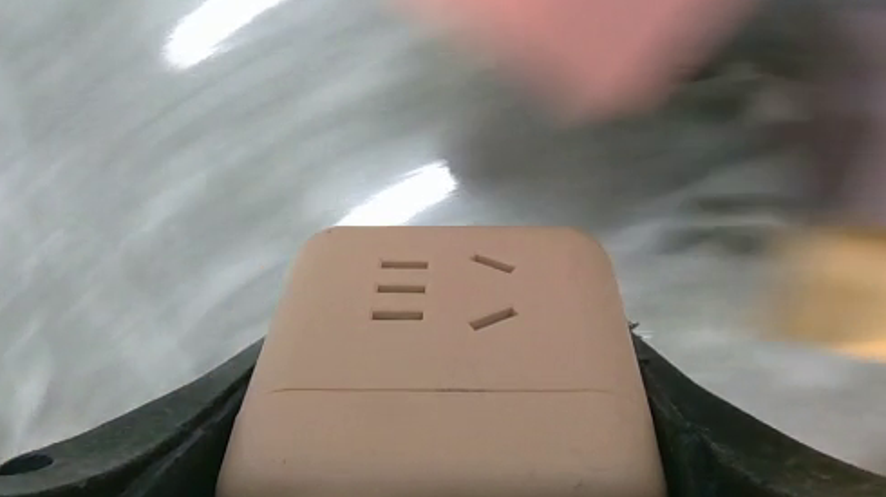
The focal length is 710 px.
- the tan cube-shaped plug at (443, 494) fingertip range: 68 millimetres.
